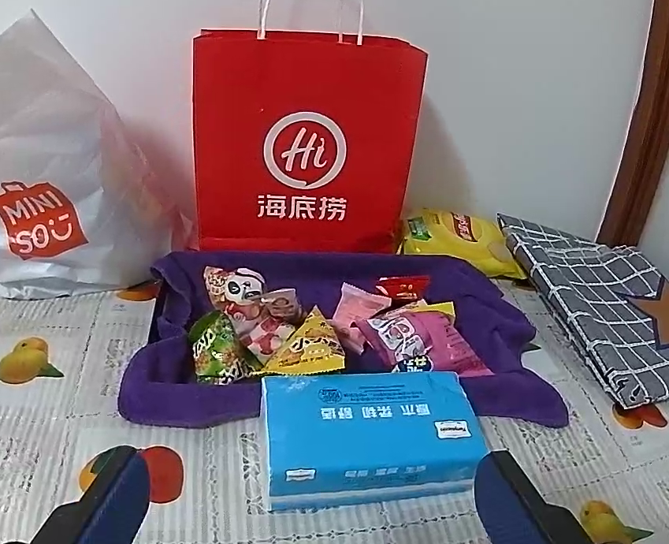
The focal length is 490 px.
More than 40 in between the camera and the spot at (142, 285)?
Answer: No
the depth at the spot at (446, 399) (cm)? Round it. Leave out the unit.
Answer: 34
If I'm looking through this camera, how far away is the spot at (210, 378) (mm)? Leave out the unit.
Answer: 377
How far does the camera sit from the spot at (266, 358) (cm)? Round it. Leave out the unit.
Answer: 41
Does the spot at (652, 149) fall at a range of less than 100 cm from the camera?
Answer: Yes
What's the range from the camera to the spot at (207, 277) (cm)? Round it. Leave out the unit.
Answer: 44
